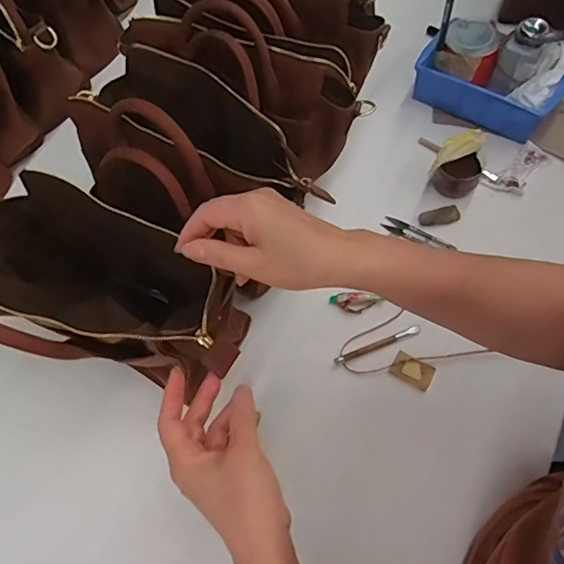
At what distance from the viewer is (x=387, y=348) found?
1.922ft

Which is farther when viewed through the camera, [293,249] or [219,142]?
[219,142]

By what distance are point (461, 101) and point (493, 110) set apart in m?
0.046

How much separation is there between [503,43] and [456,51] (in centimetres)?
6.5

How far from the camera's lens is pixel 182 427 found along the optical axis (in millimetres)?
378

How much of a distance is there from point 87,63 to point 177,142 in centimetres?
52.8

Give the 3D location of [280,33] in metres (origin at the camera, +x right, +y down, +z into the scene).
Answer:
(-0.002, -0.281, 0.561)

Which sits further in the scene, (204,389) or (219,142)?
(219,142)

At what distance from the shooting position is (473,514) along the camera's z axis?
50.9 cm

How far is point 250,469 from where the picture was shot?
1.128 feet

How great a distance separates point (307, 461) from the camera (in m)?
0.549

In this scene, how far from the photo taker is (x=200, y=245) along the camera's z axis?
0.373m

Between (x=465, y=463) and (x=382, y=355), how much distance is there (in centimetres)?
14.3

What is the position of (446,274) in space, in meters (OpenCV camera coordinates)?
(0.119, -0.005, 0.359)

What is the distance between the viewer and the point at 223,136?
0.549 m

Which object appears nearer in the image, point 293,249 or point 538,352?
point 293,249

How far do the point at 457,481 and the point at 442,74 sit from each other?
54.8 centimetres

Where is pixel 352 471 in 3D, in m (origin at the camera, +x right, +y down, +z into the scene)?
(0.077, 0.208, 0.545)

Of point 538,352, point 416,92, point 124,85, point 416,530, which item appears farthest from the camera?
point 416,92

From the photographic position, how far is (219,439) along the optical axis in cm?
40.1

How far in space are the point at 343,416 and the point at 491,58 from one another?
542 millimetres

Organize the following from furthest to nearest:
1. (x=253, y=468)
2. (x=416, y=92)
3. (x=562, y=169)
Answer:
(x=416, y=92), (x=562, y=169), (x=253, y=468)

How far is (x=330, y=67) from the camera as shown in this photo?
55.4cm
